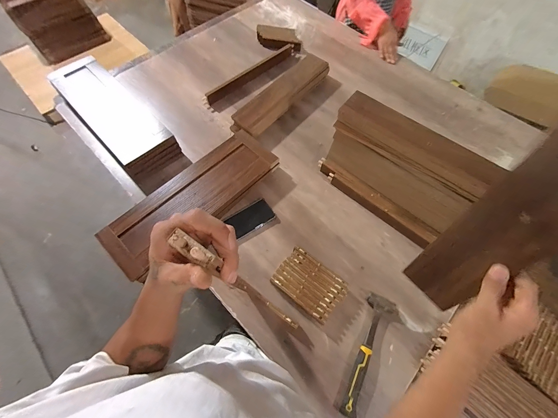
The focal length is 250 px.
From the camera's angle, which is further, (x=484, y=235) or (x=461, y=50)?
(x=461, y=50)

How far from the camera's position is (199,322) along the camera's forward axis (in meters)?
1.393

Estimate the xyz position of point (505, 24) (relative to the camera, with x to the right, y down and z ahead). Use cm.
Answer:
(153.0, -124.8, 167.4)

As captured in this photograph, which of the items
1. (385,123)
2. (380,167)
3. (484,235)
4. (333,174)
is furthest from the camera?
(333,174)

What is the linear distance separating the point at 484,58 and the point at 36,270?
335.7 cm

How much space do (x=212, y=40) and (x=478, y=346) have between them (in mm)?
1350

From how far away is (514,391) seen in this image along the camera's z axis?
0.548 m

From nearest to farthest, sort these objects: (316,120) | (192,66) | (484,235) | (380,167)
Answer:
(484,235) → (380,167) → (316,120) → (192,66)

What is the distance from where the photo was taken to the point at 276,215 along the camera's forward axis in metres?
0.767

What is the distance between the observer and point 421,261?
42.7 centimetres

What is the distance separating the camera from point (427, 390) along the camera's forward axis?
0.344m

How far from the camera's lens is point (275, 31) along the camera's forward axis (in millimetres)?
1111

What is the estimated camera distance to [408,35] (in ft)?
6.706

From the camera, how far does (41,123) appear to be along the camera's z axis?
6.102ft

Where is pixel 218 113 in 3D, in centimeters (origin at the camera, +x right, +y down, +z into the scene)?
(-23.3, -36.9, 95.1)

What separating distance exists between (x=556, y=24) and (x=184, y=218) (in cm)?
244.7

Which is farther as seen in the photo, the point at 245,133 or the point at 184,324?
the point at 184,324

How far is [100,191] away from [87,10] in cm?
148.4

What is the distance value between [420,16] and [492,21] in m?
0.472

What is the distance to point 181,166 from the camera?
0.859 m

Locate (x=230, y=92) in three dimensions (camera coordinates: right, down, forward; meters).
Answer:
(-0.194, -0.465, 0.984)

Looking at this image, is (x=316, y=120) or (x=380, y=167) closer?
(x=380, y=167)

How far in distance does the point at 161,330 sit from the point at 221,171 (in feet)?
1.729
